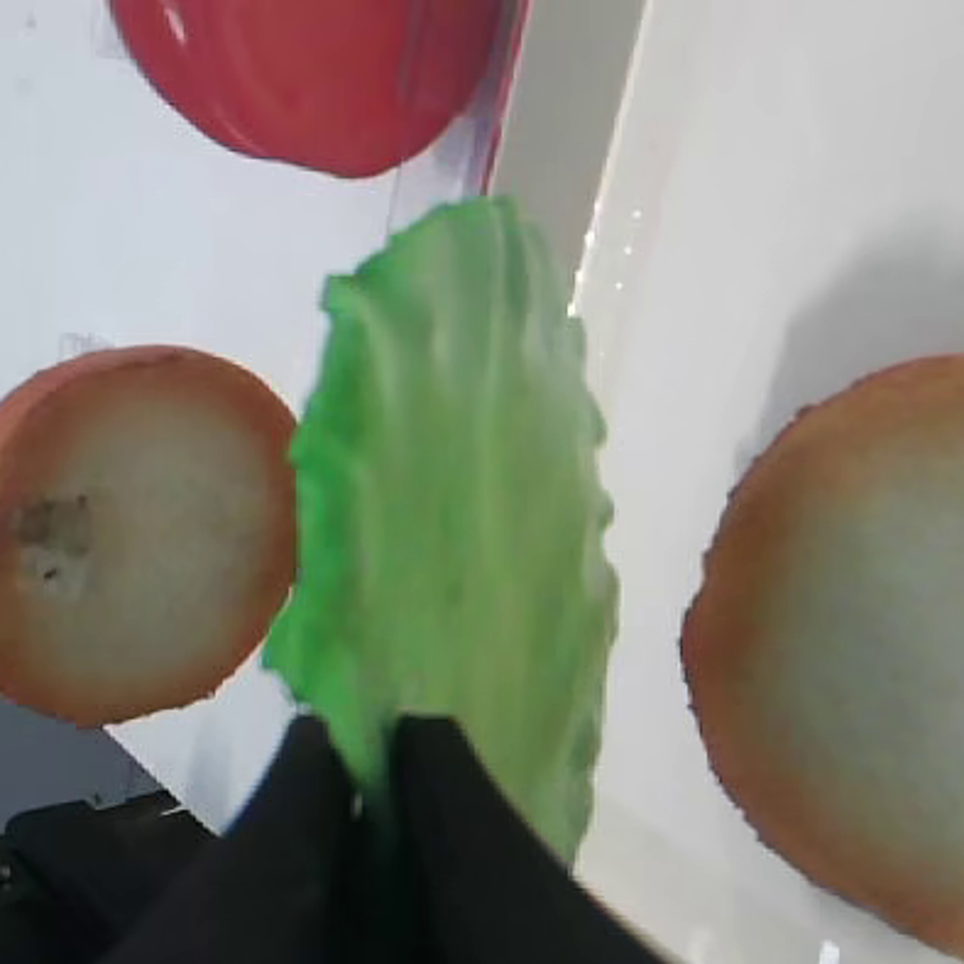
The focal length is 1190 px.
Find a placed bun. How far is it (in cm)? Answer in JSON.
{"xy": [921, 617], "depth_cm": 18.5}
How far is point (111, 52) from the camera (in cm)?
38.6
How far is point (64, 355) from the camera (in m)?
0.423
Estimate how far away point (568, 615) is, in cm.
15.5
